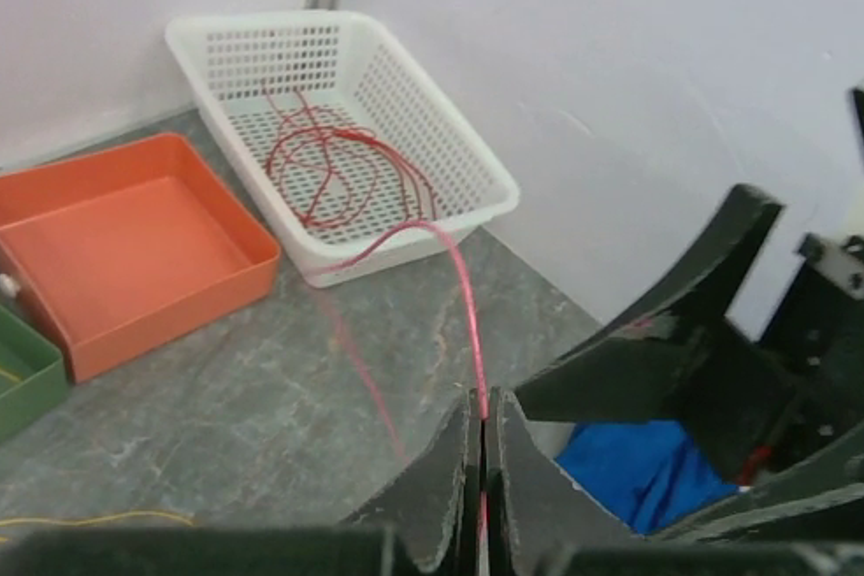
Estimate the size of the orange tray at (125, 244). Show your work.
True span ≈ 20.8 cm
Edge pixels: (9, 289), (225, 188)
Span in pixels = √((225 − 9)² + (289 − 188)²) = 238 px
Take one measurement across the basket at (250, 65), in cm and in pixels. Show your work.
True span ≈ 33.3 cm
Edge pixels: (272, 13), (424, 255)
Span in pixels = √((424 − 272)² + (255 − 13)²) = 286 px
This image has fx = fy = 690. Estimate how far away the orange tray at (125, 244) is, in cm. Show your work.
Depth = focal length × true span / span in pixels = 690 × 20.8 / 238 = 60.3 cm
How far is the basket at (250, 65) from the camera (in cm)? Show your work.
Depth = focal length × true span / span in pixels = 690 × 33.3 / 286 = 80.3 cm
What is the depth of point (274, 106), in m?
0.827
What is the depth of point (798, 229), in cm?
68.4
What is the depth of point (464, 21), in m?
0.777
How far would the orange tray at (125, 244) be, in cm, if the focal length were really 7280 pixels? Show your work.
Depth = focal length × true span / span in pixels = 7280 × 20.8 / 238 = 636.2 cm
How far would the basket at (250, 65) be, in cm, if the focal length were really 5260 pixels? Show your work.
Depth = focal length × true span / span in pixels = 5260 × 33.3 / 286 = 612.4 cm
